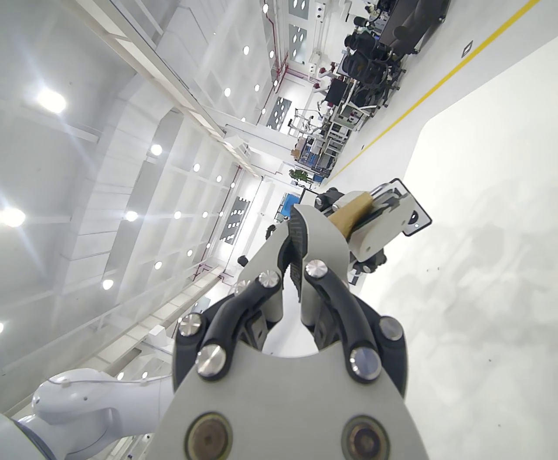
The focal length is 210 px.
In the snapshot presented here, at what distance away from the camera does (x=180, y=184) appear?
437.1 cm

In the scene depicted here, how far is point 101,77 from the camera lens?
7.628ft

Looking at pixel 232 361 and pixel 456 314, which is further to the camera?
pixel 456 314

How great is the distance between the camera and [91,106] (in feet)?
7.684

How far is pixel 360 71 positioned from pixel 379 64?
358 mm

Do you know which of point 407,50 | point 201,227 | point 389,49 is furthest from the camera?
point 201,227

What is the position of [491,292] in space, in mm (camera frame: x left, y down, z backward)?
(-241, 84, -220)

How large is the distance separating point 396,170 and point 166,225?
4.354 meters

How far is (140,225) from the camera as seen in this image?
367.2 centimetres

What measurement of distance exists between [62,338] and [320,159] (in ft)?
21.789

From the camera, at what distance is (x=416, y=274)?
0.358 metres

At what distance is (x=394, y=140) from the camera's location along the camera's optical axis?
8.737 feet

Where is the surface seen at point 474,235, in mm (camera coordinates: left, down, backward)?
(-267, 22, -273)

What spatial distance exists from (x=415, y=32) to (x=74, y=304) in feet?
21.040

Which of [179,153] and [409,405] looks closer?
[409,405]

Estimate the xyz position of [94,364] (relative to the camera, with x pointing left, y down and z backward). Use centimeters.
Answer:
(326.6, 254.7, -327.2)

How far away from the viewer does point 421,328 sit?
30.3cm

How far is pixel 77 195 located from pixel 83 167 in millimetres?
378

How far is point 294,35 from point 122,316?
851.1 centimetres

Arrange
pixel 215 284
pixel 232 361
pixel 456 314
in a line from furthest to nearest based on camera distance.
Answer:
pixel 215 284 > pixel 456 314 > pixel 232 361

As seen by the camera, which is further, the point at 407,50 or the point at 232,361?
the point at 407,50

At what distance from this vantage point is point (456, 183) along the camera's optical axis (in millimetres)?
343

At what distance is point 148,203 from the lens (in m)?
3.672
